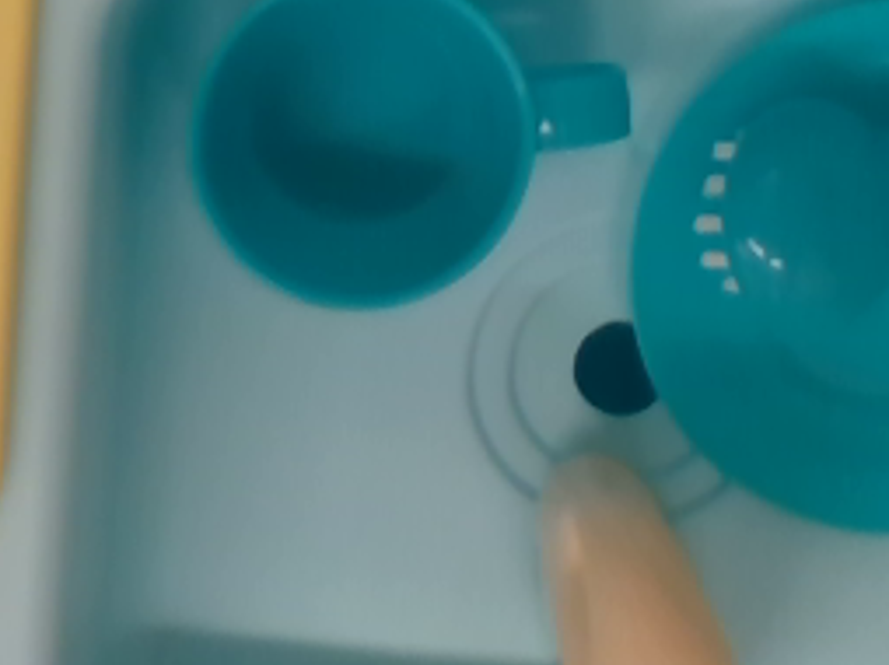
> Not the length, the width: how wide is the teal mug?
2.3 inches
